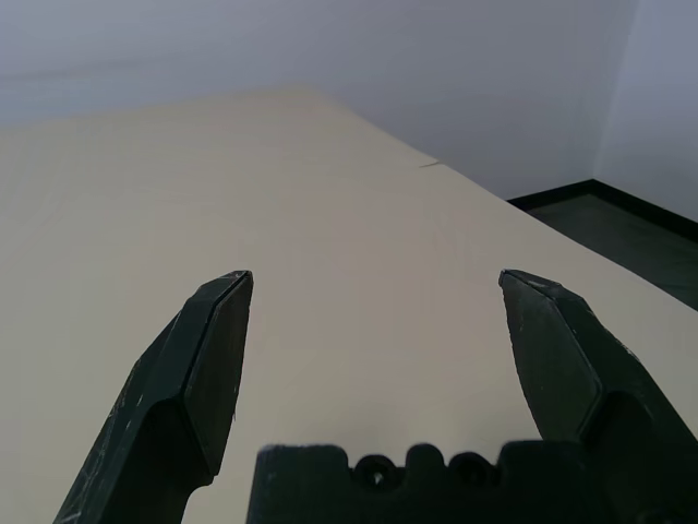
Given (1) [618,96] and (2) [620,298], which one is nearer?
(2) [620,298]

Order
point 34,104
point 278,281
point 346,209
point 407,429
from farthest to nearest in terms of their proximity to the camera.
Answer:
point 34,104, point 346,209, point 278,281, point 407,429

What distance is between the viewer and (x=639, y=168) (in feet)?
5.180

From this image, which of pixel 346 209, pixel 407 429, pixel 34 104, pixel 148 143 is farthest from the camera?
pixel 34 104

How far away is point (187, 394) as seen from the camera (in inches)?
2.88

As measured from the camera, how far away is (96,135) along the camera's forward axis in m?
0.737

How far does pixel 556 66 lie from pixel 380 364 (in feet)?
4.834

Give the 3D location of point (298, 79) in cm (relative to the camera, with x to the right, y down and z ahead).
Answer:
(-10.5, -43.7, 102.5)

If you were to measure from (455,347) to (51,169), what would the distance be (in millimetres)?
615

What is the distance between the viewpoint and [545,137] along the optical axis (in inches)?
59.15

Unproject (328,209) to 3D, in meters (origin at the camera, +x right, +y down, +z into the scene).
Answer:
(-0.013, -0.052, 0.429)

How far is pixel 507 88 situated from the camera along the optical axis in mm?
1331

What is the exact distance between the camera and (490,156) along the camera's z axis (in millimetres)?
1430

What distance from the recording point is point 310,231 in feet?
1.279

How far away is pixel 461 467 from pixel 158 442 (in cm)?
4.8

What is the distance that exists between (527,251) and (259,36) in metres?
0.839

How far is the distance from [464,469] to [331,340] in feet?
0.688

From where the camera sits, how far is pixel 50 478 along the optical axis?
0.202 m

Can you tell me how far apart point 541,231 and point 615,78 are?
152.6 cm

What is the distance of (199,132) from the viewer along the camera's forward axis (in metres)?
0.712

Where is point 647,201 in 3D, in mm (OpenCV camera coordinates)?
(1170, -232, 1629)

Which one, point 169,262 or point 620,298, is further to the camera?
point 169,262

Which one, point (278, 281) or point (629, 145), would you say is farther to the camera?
point (629, 145)
